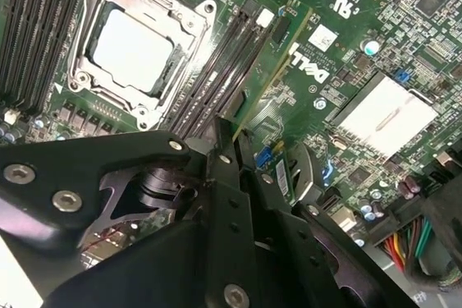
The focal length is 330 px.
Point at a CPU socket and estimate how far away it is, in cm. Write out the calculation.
Location: (139, 42)
Edge pixels: (78, 26), (188, 70)
Size in pixels = √((188 - 78)² + (70 - 26)²) = 118 px
Real size ≈ 7.5 cm
Distance = focal length × real size / size in pixels = 330 × 7.5 / 118 = 21.0 cm
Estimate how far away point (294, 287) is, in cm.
7.7
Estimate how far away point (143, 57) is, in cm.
20.6
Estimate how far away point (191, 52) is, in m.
0.203
